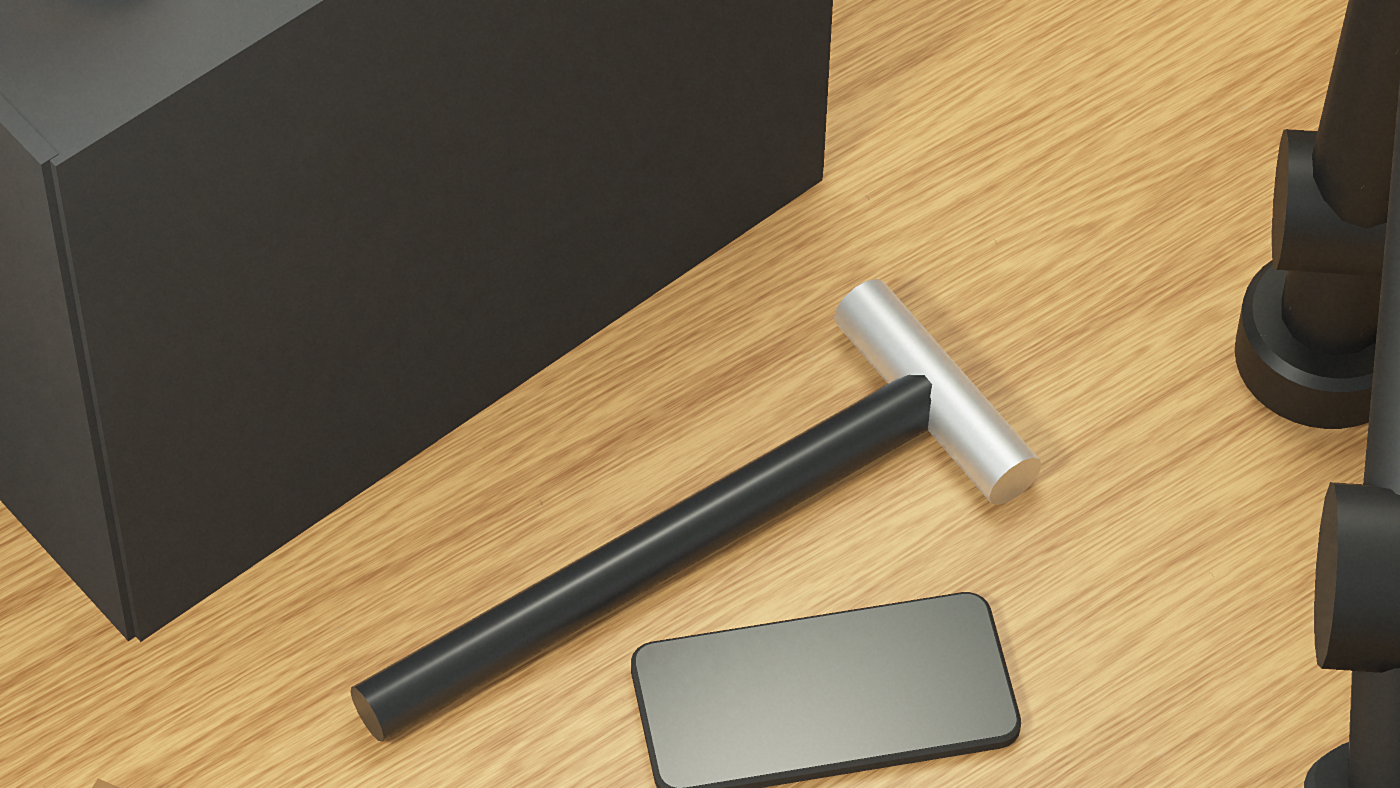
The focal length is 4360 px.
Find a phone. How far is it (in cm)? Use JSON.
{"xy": [825, 694], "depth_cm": 174.1}
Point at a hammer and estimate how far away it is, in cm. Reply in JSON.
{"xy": [724, 511], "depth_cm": 177.2}
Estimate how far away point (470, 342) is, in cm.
178.3
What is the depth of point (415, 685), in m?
1.723
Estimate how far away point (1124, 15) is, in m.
1.956
